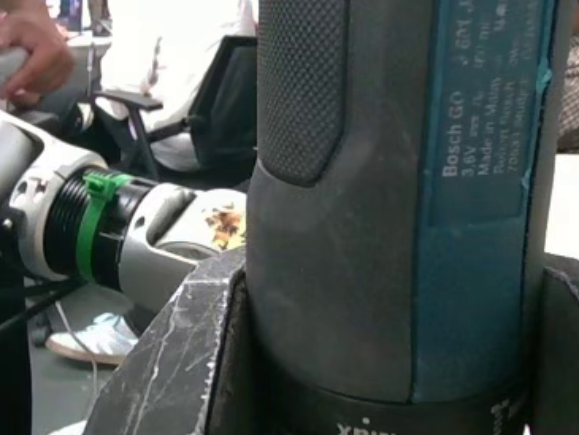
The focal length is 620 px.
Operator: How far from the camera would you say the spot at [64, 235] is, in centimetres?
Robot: 29.4 cm
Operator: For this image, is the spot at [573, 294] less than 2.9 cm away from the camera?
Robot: no
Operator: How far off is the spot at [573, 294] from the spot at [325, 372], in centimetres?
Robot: 3.0 cm
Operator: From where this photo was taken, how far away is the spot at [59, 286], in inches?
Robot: 12.4 in
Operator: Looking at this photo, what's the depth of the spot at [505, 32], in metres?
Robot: 0.058 m
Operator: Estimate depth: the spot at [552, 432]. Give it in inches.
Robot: 3.0 in
